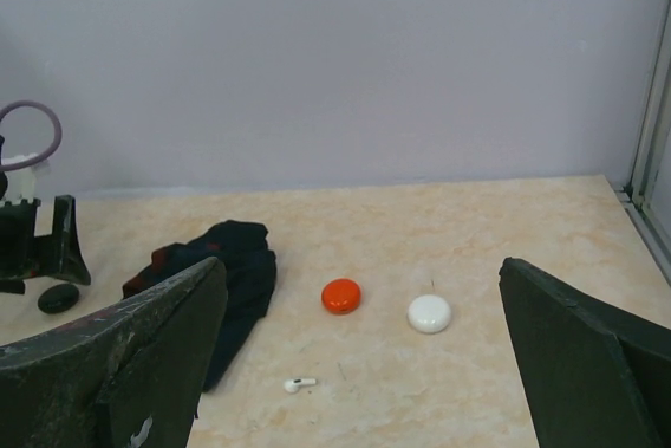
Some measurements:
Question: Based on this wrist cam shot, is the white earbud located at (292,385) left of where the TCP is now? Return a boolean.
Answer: true

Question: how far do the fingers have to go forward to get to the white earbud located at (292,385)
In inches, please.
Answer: 3.2

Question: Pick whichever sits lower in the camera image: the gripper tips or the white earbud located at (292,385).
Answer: the white earbud located at (292,385)

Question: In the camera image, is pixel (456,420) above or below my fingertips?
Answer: below

